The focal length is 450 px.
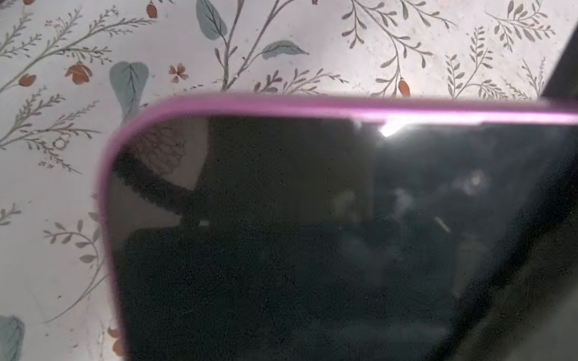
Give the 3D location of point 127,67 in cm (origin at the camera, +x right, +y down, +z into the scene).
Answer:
(-8.6, -5.5, 25.8)

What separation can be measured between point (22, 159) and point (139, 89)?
2.56 inches

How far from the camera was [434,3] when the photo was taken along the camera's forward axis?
0.306 meters

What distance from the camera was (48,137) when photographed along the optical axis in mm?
240

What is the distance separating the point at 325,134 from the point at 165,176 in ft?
0.057

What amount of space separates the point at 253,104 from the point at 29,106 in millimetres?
234

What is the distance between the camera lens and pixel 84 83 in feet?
0.825

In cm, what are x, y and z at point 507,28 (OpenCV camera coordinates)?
(15.2, -9.7, 31.0)

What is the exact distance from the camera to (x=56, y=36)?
258 mm

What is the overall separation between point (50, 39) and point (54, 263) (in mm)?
112

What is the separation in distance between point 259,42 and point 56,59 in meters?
0.107

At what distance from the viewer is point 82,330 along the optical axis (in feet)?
0.698

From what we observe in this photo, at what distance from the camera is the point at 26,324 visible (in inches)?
8.29

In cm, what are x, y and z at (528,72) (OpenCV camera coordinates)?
(16.5, -6.9, 30.2)

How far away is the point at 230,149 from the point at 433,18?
0.290 metres

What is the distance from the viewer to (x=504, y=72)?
11.74 inches

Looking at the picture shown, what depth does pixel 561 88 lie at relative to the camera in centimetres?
6.4

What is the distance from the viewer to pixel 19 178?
0.231 metres
